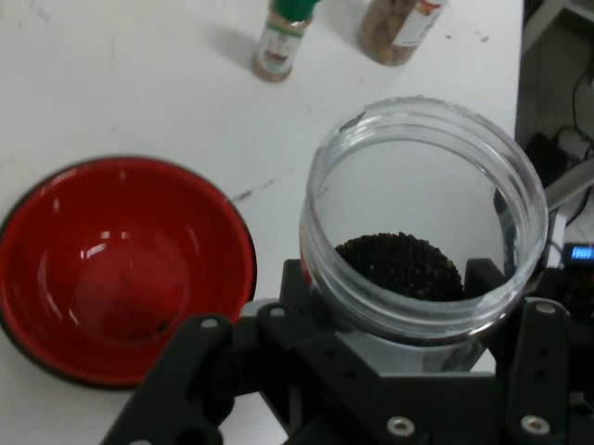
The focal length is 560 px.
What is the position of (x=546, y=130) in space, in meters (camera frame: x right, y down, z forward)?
(0.608, -0.225, 1.388)

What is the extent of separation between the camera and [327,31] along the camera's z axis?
0.560 metres

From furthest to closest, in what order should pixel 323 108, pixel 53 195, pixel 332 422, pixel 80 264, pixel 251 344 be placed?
pixel 323 108 → pixel 80 264 → pixel 53 195 → pixel 251 344 → pixel 332 422

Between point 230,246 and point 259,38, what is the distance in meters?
0.242

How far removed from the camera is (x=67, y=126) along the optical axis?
1.442 ft

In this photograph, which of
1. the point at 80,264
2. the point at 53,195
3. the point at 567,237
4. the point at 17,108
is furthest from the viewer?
the point at 567,237

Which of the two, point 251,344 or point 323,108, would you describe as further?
point 323,108

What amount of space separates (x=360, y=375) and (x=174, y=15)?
47.7 centimetres

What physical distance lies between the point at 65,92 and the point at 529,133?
3.883 feet

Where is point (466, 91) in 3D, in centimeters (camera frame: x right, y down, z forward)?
(17.3, -13.4, 57.9)

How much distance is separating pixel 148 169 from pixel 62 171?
5.3 cm

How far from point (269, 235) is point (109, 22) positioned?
0.236 m

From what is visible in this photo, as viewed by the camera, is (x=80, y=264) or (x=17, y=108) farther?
(x=17, y=108)

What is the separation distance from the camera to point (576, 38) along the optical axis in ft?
5.131

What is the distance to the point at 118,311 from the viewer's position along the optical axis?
0.387m

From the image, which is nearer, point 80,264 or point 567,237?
point 80,264

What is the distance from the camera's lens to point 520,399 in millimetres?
106

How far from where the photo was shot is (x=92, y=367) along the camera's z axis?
33.7cm

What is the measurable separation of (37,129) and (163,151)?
9.4 cm

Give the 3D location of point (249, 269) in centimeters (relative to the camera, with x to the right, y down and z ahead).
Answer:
(-3.2, 3.1, 36.6)

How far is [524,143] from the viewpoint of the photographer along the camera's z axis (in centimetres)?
134.7

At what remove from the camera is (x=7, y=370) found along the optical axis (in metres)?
0.361

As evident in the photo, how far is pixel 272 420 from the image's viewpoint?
39.1 centimetres
